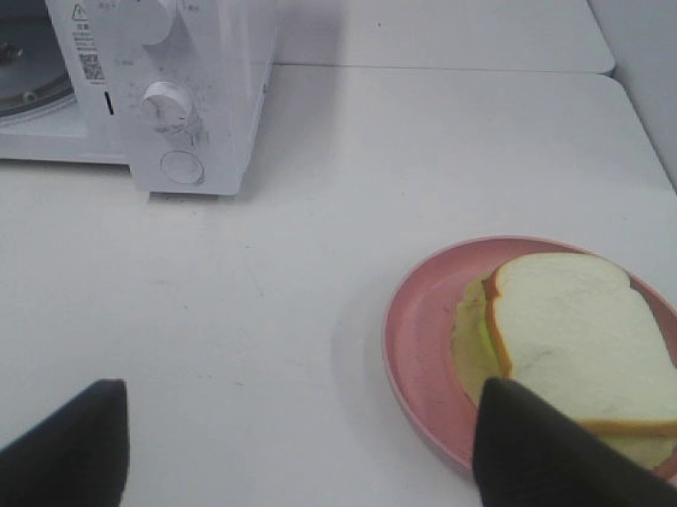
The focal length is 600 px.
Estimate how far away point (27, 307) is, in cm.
47.0
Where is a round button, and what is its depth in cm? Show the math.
Pixel: (181, 167)
Endpoints: (162, 167), (202, 167)
Apparent size = 202 - 162 = 40 px
Real size ~ 3.5 cm
Distance from the camera = focal length * real size / apparent size = 600 * 3.5 / 40 = 52.5 cm
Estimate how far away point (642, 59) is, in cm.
63.8
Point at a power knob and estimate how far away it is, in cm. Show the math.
Pixel: (165, 105)
Endpoints: (140, 106), (193, 106)
Apparent size = 193 - 140 = 53 px
Real size ~ 3.8 cm
Distance from the camera = focal length * real size / apparent size = 600 * 3.8 / 53 = 43.0 cm
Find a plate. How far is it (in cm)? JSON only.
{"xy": [439, 408], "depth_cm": 40.1}
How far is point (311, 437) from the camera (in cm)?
39.5
